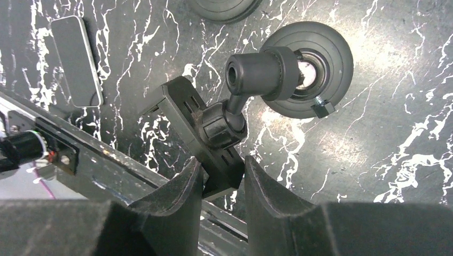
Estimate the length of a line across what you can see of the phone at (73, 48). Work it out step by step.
True size ≈ 14.8 cm
Edge pixels: (65, 17), (88, 107)
Size in pixels = √((88 − 65)² + (107 − 17)²) = 93 px
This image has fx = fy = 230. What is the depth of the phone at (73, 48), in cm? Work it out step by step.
Distance = focal length × true size / size in pixels = 230 × 14.8 / 93 = 36.6 cm
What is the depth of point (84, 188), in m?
0.49
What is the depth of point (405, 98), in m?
0.25
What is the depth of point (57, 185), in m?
0.53
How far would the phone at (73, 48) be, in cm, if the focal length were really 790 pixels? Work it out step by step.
Distance = focal length × true size / size in pixels = 790 × 14.8 / 93 = 125.7 cm
